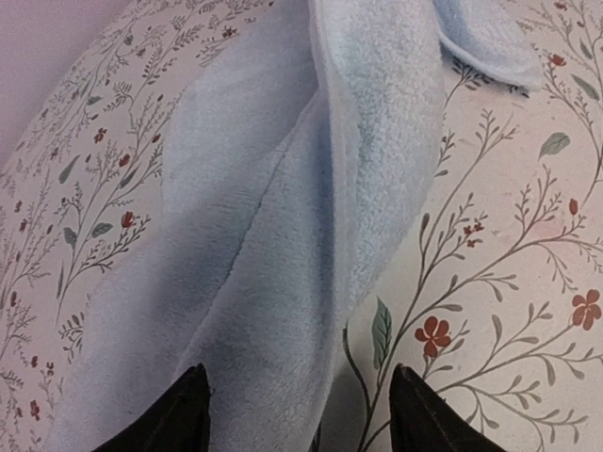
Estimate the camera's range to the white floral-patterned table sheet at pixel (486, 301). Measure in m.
Roughly 0.11 metres.
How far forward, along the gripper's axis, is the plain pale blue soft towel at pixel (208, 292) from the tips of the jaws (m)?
Roughly 0.04 metres.
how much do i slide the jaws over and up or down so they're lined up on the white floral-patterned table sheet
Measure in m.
Right by 0.08 metres, then up by 0.01 metres.
